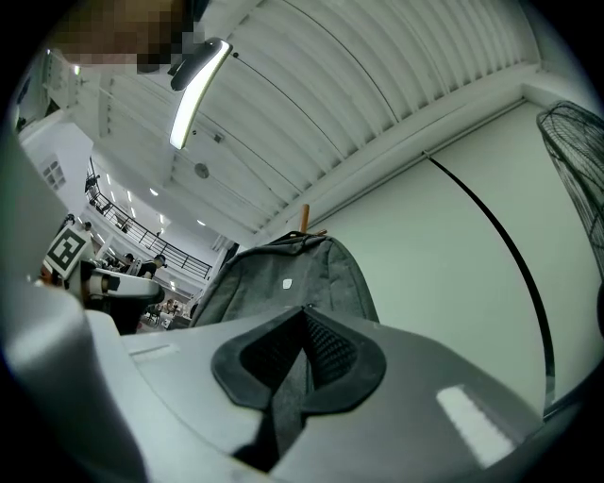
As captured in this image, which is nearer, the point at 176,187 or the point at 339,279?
the point at 339,279

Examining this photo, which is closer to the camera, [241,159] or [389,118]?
[389,118]

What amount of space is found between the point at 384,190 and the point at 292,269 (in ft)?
4.489

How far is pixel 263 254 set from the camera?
33.4 cm

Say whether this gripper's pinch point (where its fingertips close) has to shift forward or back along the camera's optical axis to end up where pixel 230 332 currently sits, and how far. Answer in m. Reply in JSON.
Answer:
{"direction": "back", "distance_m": 0.035}

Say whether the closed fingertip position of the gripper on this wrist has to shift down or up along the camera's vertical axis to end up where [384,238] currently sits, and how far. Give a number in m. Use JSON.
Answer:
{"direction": "up", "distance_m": 0.060}

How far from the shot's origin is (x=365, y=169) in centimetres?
130.4

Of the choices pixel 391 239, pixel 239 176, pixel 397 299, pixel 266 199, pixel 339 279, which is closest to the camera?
pixel 339 279

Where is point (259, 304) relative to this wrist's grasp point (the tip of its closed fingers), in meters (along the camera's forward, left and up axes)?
(0.149, 0.080, -0.074)

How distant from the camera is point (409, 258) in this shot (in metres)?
0.803

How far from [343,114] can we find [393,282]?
5.173 feet

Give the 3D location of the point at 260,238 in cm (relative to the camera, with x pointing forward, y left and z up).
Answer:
(256.0, 81.0, 1.7)

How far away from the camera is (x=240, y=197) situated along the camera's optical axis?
207.4 centimetres

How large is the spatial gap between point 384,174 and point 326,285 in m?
1.523

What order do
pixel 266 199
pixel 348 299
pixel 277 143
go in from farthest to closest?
pixel 266 199 > pixel 277 143 > pixel 348 299

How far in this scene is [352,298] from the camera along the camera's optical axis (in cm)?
18.3

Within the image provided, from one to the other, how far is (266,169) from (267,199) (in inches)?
19.23

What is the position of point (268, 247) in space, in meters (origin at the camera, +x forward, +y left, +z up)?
(0.339, 0.086, -0.021)

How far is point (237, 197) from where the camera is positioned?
2070mm

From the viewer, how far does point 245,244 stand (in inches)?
104.45

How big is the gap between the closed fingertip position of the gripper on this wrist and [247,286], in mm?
214

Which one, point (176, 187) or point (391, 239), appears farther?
point (176, 187)

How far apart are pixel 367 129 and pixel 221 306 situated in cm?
183.2

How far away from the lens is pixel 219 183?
187.6cm

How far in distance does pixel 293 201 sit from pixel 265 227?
75.6cm

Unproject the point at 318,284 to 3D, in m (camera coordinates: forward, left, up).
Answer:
(0.237, -0.025, -0.078)

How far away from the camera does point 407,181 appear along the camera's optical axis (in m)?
1.083
